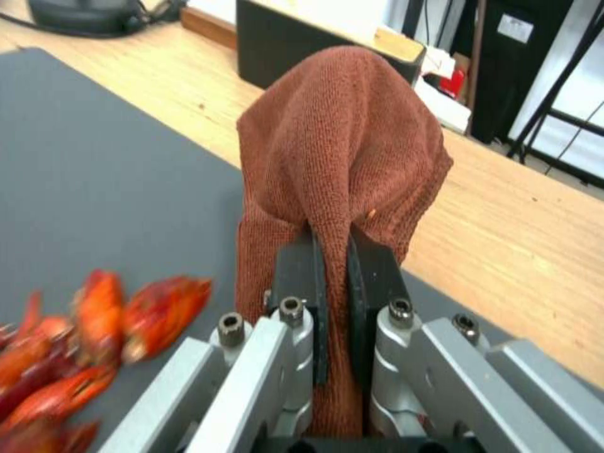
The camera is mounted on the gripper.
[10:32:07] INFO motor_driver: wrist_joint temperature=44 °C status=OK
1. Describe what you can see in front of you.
Your gripper is holding a bunched rust-brown cloth above a wooden table with a dark grey mat, and some shiny red-orange objects lie at the lower left.
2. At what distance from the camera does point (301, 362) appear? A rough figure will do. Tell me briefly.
84 millimetres, roughly.
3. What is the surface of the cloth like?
It has a fuzzy, ribbed, knitted-looking texture.
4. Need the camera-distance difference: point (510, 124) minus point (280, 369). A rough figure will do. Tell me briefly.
Just about 1932 millimetres.
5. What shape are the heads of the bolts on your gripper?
The bolt heads are round, with a socket in the middle.
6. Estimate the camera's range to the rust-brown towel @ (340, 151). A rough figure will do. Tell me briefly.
123 millimetres or so.
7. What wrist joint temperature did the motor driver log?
44 °C
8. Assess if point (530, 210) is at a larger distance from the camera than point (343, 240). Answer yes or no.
Yes
